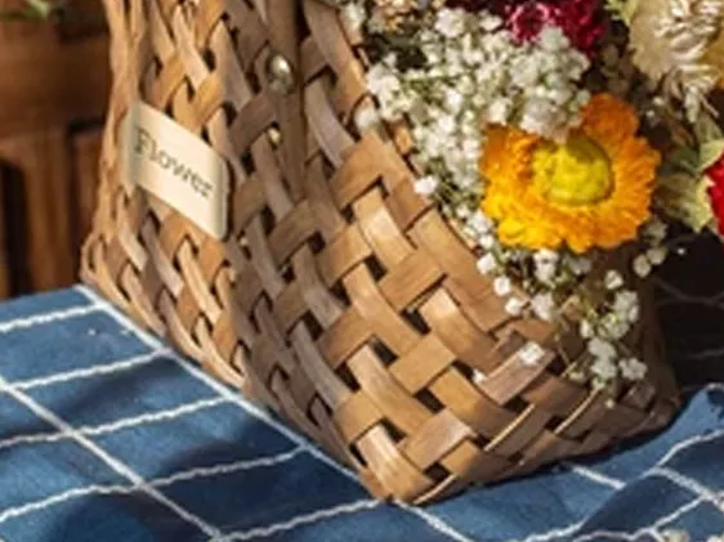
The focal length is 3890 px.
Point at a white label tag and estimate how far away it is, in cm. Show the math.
Position in the image: (174, 168)
Opposite edges: (125, 116), (227, 228)
Size in the image = √((227 - 125)² + (228 - 116)²) = 151 px
Real size ≈ 4.0 cm
Depth = focal length · real size / size in the image = 3890 · 4.0 / 151 = 103.0 cm
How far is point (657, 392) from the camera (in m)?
1.021
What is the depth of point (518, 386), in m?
0.974
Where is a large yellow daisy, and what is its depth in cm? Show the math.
Position in the image: (571, 182)
Opposite edges: (482, 204), (658, 160)
Size in the image = √((658 - 482)² + (204 - 160)²) = 181 px
Real size ≈ 4.4 cm
Depth = focal length · real size / size in the image = 3890 · 4.4 / 181 = 94.6 cm
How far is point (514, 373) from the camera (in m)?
0.972
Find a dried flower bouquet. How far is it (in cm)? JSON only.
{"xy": [648, 56], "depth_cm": 95.2}
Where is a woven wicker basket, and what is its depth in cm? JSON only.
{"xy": [302, 156], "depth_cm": 98.2}
